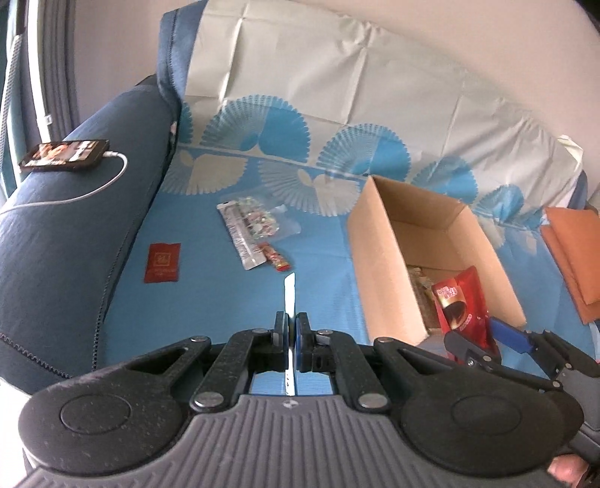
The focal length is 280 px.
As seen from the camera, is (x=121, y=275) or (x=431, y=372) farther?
(x=121, y=275)

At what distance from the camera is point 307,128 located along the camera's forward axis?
66.8 cm

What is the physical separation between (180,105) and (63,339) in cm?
57.8

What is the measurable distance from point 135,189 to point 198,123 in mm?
277

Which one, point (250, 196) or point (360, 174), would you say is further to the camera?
point (360, 174)

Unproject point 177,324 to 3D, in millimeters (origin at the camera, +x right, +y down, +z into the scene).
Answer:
(-174, 109, 386)

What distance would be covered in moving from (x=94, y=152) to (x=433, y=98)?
0.813m

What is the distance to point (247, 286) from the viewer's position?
0.466 metres

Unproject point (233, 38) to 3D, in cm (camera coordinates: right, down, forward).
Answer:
(-14.1, -50.0, 50.3)

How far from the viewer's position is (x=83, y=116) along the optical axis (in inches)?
27.97

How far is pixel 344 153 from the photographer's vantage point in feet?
2.359

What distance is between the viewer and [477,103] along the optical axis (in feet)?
2.086

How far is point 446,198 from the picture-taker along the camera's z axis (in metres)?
0.593

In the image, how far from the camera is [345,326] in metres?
0.463

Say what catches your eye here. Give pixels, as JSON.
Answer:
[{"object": "thin blue packet", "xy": [290, 297]}]

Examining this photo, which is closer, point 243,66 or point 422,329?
point 422,329

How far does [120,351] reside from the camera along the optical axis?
12.90 inches

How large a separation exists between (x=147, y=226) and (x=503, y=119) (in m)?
1.088
